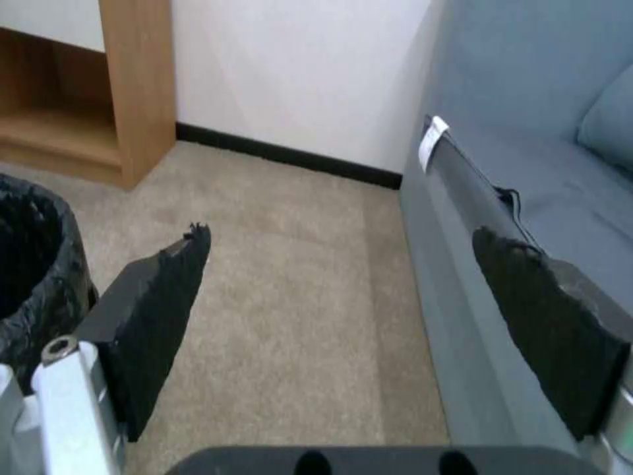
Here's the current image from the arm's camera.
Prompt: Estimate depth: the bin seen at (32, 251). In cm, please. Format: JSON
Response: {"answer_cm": 40.1}

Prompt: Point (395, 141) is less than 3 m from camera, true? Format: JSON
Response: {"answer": true}

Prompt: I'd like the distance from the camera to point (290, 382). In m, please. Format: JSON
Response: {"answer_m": 0.585}

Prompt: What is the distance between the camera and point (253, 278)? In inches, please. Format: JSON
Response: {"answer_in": 29.4}

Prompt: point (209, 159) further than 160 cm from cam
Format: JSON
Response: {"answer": false}

